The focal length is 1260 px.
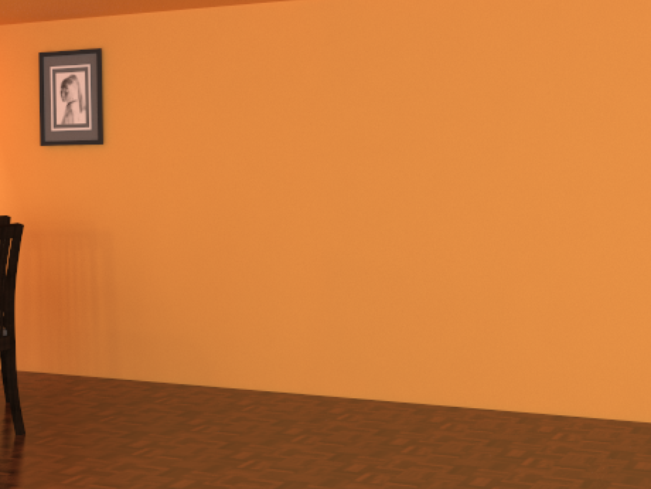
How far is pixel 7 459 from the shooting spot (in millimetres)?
4336

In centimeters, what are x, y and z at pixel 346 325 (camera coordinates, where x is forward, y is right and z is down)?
(544, 8, 34)

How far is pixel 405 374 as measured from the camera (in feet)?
17.6

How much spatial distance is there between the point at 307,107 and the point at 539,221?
111 centimetres

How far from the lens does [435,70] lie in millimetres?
5204

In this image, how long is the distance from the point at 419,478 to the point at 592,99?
5.63ft

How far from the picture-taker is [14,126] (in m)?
6.07

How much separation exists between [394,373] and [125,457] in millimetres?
1403

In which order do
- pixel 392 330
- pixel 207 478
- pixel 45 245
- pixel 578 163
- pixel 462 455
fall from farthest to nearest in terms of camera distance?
pixel 45 245
pixel 392 330
pixel 578 163
pixel 462 455
pixel 207 478

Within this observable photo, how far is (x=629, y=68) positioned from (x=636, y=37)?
121mm

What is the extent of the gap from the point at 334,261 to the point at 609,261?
1.14 m

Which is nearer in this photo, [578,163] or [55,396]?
[578,163]

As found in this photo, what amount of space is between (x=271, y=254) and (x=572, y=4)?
1.66 meters

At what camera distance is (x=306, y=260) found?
216 inches

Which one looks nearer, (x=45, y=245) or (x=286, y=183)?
(x=286, y=183)

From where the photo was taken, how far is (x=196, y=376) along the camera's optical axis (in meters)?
5.75

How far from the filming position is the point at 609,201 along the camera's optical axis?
16.3 ft

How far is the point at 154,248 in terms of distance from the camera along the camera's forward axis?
580 centimetres

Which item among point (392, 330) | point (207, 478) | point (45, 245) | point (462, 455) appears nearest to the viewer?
point (207, 478)

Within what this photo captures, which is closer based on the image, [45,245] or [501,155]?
[501,155]

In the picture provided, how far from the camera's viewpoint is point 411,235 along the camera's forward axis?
5297 millimetres

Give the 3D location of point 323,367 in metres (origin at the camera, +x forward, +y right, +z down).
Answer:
(5.50, -0.01, 0.53)

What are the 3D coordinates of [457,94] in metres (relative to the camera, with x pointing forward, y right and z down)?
(5.17, 0.54, -0.61)
